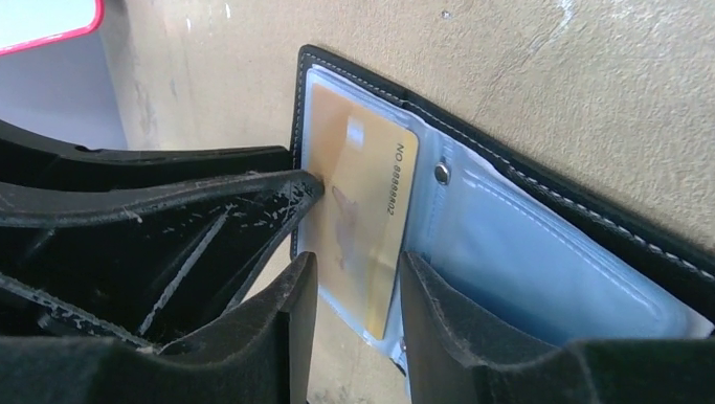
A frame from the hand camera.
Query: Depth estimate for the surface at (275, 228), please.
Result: Looks like 16.8 cm.
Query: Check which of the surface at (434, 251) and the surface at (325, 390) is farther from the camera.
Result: I'd go with the surface at (325, 390).
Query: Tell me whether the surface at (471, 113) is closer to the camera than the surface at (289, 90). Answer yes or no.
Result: Yes
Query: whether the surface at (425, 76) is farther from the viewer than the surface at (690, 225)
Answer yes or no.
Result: Yes
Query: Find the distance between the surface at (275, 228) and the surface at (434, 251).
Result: Estimated: 6.2 cm.
